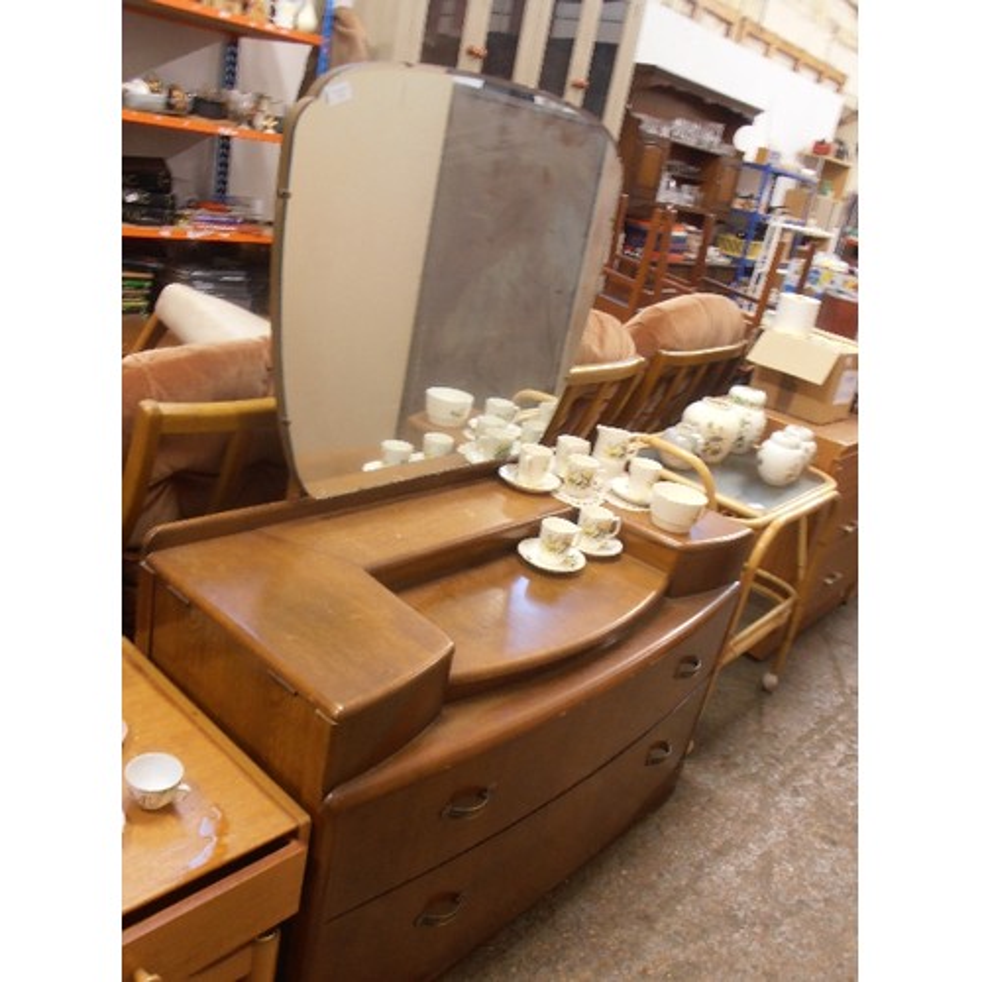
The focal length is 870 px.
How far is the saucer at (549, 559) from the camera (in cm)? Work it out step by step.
Edge pixels: (516, 548), (585, 567)
True size ≈ 11.6 cm
Apparent size = sqrt((585 - 516)^2 + (567 - 548)^2) = 72 px
Distance = focal length * true size / apparent size = 870 * 11.6 / 72 = 140.2 cm
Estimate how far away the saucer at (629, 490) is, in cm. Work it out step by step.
Edge pixels: (610, 485), (650, 499)
True size ≈ 8.1 cm
Apparent size = sqrt((650 - 610)^2 + (499 - 485)^2) = 42 px
Distance = focal length * true size / apparent size = 870 * 8.1 / 42 = 167.8 cm
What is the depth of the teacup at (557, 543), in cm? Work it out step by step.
Edge pixels: (561, 517), (561, 564)
True size ≈ 7.8 cm
Apparent size = 564 - 517 = 47 px
Distance = focal length * true size / apparent size = 870 * 7.8 / 47 = 144.4 cm
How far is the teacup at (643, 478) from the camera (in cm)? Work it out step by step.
Edge pixels: (645, 457), (645, 504)
True size ≈ 8.8 cm
Apparent size = 504 - 457 = 47 px
Distance = focal length * true size / apparent size = 870 * 8.8 / 47 = 162.9 cm
